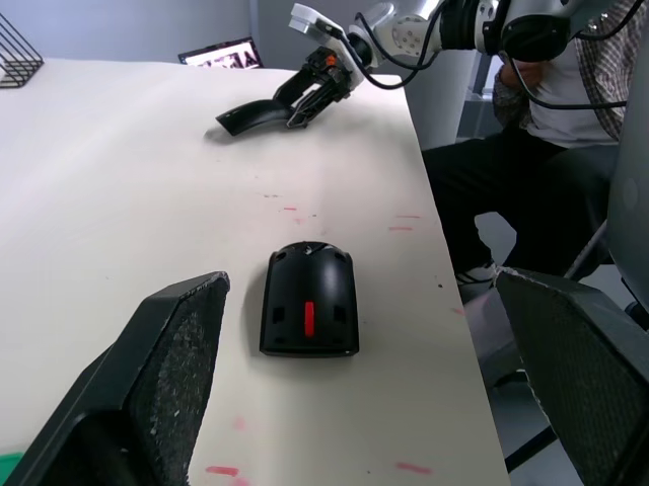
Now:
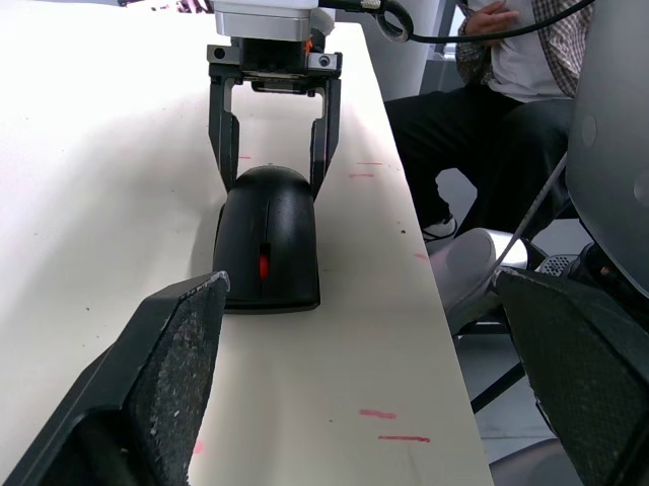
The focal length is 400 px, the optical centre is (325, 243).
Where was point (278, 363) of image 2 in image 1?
[319, 410]
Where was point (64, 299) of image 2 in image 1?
hidden
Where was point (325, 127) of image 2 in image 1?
moved
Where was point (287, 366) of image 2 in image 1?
[327, 413]
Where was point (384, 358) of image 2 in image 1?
[420, 411]
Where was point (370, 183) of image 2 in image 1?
[408, 236]
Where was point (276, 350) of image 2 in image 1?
[317, 397]
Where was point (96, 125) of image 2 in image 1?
[159, 174]
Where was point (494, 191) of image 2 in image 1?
[533, 238]
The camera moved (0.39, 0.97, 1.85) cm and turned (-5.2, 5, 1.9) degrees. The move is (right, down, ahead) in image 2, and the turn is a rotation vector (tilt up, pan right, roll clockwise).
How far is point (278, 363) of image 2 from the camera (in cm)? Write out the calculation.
Match in image 1: (319, 410)
Lens distortion: small
Corrected for the turn = (319, 410) rotated by (5.2, -5, -1.9) degrees = (290, 370)
Disparity in x = 290 - 278 = 12 px
Pixels from centre = 290 - 325 = -35 px
Depth = (focal length · move right - pixels from centre · move ahead) / disparity = (400 · 0.39 - (-35) · 1.85) / 12 = (156 - (-64.75)) / 12 = 220.75 / 12 = 18.4 cm
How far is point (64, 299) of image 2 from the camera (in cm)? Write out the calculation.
Match in image 1: hidden, so can't triangulate
Depth by eye ≈ 21.2 cm
